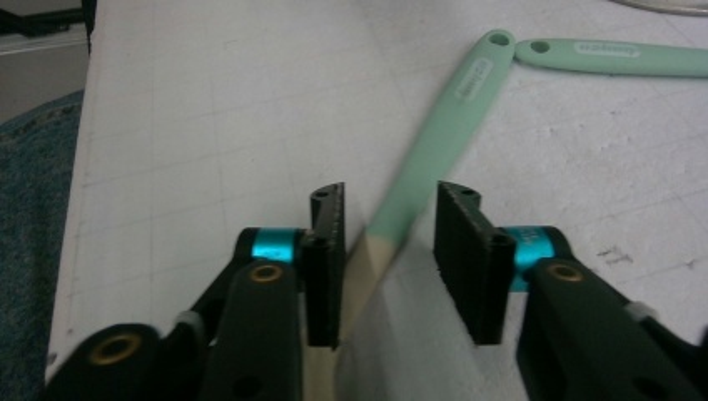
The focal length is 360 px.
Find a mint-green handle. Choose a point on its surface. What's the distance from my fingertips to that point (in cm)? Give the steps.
Where the fingertips would meet: at (382, 220), depth ≈ 11.2 cm
Mint-green handle: at (576, 54), depth ≈ 14.0 cm
Forward = object depth - fingertip depth = 14.0 - 11.2 = 2.8 cm
Right of the fingertips ≈ 7.8 cm
Down from the fingertips ≈ -6.3 cm
Straight-line distance = sqrt(forward^2 + right^2 + down^2) = sqrt(2.8^2 + 7.8^2 + (-6.3)^2) = 10.4 cm
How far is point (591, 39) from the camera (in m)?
0.155
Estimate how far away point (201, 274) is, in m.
0.108
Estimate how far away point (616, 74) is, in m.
0.144
